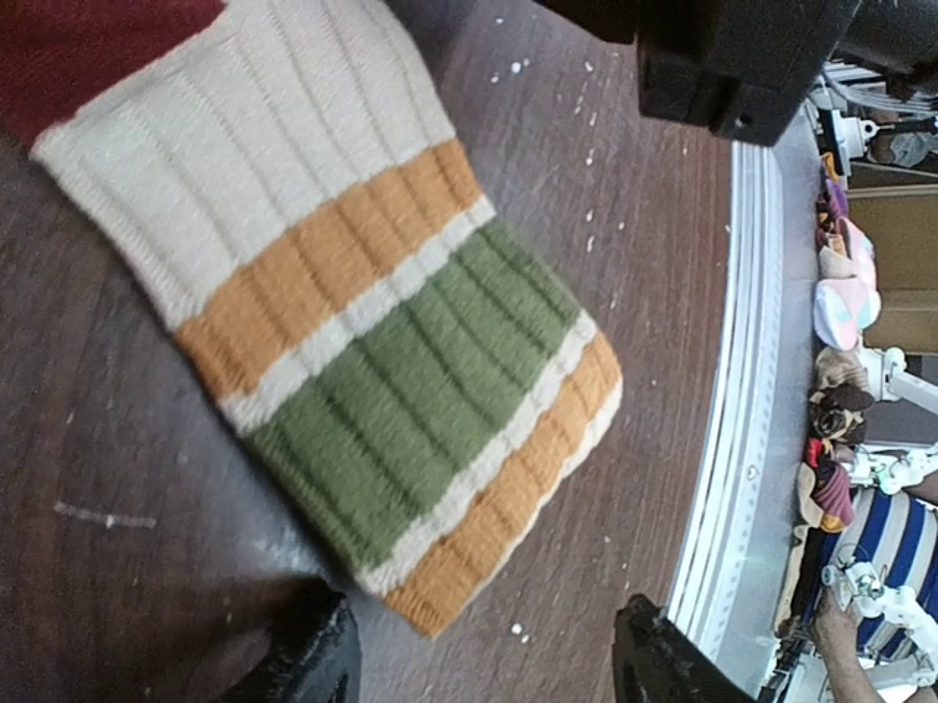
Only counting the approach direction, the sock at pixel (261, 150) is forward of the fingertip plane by 2.2 centimeters.
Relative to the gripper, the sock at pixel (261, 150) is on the left.
